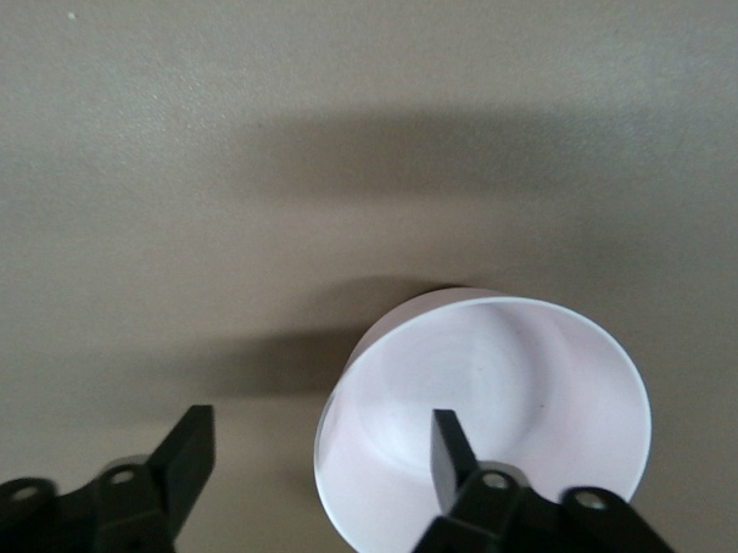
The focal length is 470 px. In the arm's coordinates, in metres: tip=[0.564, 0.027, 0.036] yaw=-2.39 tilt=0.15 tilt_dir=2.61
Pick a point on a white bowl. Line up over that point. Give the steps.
White bowl: at (544, 391)
Where the gripper would land: (322, 444)
Gap right in the picture ≈ 0.090 m
Gap up in the picture ≈ 0.002 m
Picture right, in the arm's axes = (cos(yaw), sin(yaw)) = (cos(-2.39), sin(-2.39)) = (-0.731, -0.683)
Picture up, in the arm's axes = (-sin(yaw), cos(yaw)) = (0.683, -0.731)
Move = gap right × picture right + gap up × picture up = 0.090 × (-0.731, -0.683) + 0.002 × (0.683, -0.731) = (-0.064, -0.063) m
Target = tip + move = (0.564, 0.027) + (-0.064, -0.063) = (0.500, -0.036) m
Length of the move = √((-0.064)² + (-0.063)²) = 0.090 m
Already lined up (within 0.02 m)? 0.090 ≥ 0.02, so no
